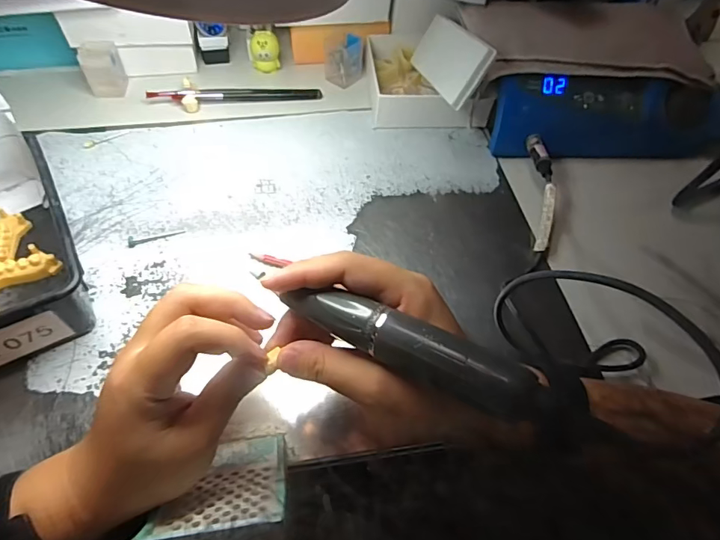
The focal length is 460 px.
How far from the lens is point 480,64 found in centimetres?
42.6

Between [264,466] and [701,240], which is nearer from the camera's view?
[264,466]

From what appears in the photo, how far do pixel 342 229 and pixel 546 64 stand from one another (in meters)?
0.26

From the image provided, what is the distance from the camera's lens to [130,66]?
1.732 feet

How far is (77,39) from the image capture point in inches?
19.62

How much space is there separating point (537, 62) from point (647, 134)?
0.14 m

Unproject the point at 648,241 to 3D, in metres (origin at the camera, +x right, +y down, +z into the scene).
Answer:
(0.286, -0.028, 0.468)

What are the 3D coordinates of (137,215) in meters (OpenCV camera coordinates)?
(-0.207, -0.051, 0.425)

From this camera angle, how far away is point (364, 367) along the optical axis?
0.779 feet

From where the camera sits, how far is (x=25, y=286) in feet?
1.21

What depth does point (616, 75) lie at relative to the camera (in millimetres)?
459

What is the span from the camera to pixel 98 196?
0.43 metres

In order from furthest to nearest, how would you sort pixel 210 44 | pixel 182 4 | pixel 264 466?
pixel 210 44 > pixel 264 466 > pixel 182 4

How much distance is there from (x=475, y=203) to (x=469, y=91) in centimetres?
10.5

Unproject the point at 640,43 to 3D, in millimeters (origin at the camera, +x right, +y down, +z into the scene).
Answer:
(287, -232, 483)

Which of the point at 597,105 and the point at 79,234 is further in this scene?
the point at 597,105

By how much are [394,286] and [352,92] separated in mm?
374

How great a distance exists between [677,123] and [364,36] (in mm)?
351

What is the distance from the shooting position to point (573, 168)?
1.626 ft

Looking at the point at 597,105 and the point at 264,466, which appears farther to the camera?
the point at 597,105

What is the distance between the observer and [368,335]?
0.23 meters

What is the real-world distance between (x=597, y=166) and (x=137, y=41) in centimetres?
52.5

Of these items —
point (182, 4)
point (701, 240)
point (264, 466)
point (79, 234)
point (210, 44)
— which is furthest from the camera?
point (210, 44)
